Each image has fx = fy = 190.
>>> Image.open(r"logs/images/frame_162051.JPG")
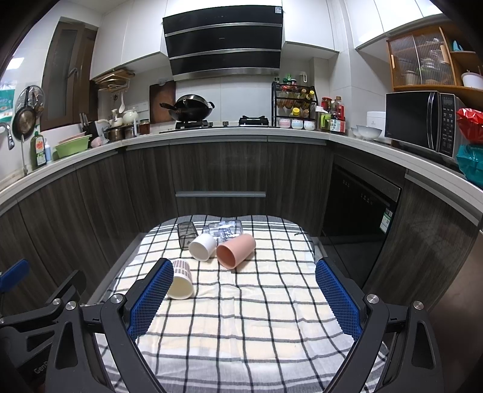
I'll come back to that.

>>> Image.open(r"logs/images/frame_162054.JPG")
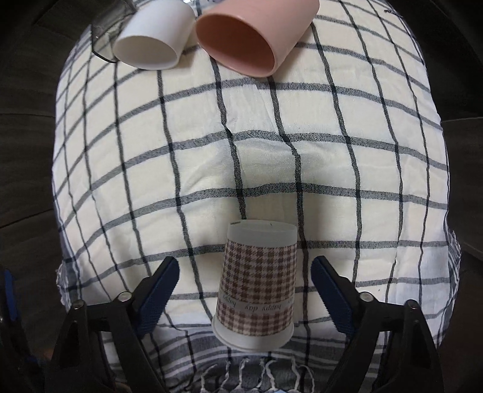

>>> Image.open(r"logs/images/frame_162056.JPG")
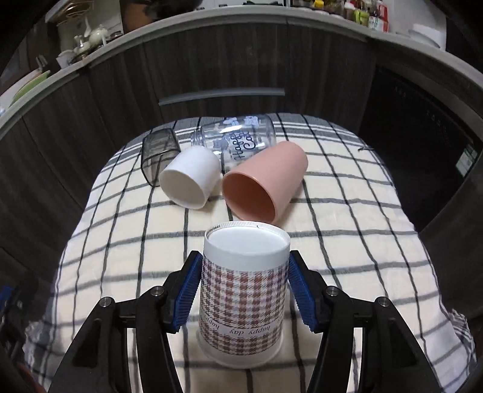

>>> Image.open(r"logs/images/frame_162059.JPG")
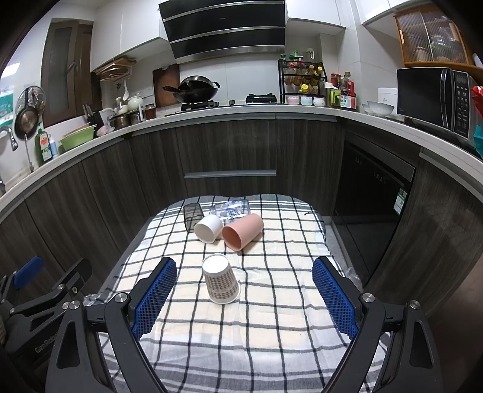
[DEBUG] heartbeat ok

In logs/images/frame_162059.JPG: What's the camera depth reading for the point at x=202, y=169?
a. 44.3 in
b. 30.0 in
a.

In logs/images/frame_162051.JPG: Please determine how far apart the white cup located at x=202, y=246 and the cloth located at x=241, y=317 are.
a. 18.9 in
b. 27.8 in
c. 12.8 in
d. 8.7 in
d.

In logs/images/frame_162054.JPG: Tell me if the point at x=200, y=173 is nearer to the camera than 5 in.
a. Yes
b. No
b.

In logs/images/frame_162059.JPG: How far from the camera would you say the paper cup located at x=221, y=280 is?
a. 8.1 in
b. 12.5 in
b.

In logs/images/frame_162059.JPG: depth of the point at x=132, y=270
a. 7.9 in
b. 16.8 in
b.

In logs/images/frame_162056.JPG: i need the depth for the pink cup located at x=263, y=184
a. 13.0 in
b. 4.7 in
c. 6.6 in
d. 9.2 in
c.

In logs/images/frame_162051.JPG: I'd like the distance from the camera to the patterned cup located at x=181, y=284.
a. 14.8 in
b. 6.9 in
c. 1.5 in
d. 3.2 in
a.

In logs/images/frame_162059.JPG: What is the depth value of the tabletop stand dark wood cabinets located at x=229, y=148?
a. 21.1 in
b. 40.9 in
b.

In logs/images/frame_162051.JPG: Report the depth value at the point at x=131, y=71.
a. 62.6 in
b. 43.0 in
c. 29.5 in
b.

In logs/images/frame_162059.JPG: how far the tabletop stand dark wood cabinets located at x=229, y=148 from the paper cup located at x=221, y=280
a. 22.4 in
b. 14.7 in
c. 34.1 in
c.

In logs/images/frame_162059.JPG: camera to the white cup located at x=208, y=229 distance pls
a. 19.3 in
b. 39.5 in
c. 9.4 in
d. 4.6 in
a.

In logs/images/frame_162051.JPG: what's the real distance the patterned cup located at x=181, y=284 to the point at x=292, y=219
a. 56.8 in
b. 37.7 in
b.

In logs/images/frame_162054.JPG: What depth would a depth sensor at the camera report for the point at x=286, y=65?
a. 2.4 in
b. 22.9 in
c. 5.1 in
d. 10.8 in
c.

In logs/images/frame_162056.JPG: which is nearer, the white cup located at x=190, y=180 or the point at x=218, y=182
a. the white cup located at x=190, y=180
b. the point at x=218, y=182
a.

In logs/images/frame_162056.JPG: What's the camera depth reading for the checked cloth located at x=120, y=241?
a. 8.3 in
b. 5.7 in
a.

